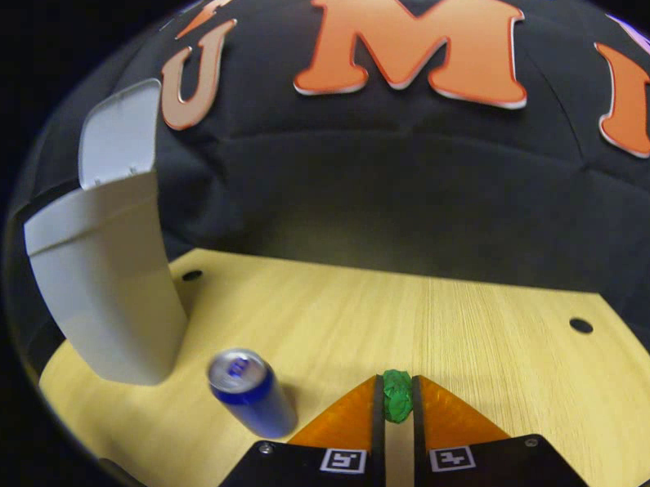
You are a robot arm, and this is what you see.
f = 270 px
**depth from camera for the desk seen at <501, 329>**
315 mm

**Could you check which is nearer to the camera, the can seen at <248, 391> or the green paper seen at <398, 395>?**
the green paper

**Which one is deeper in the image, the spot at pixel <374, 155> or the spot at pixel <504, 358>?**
the spot at pixel <374, 155>

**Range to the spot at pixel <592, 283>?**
326 mm

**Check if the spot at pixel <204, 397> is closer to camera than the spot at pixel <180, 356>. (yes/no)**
yes

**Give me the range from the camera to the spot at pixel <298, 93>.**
374 mm

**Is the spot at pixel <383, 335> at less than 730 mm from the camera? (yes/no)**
yes

